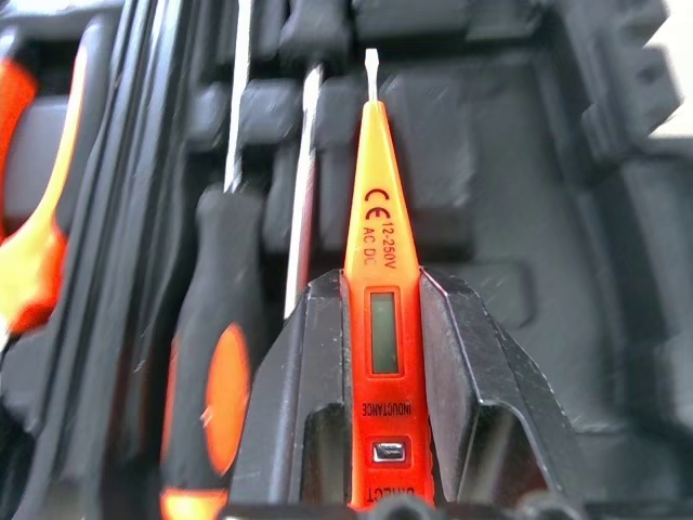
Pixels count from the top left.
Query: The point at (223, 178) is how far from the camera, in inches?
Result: I'd estimate 5.0 in.
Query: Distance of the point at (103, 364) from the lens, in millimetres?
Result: About 101 mm from the camera.
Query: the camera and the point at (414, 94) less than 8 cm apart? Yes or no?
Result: no
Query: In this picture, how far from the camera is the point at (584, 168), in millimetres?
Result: Close to 116 mm.
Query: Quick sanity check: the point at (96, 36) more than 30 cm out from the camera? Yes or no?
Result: no
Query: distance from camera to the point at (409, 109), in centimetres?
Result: Close to 11.5 cm.
